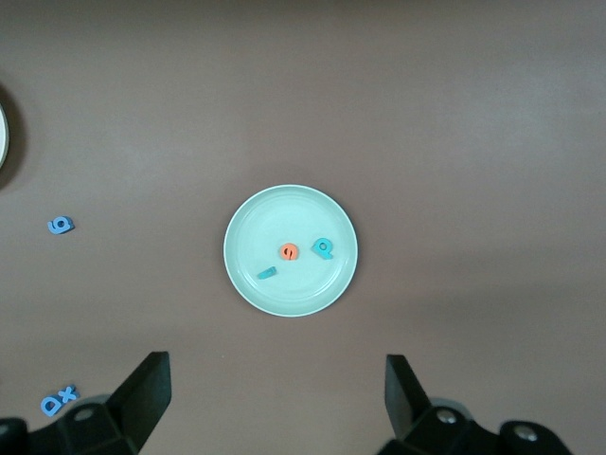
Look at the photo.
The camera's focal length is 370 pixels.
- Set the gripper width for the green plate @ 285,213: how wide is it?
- 199 millimeters
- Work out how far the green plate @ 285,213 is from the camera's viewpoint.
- 557 millimeters
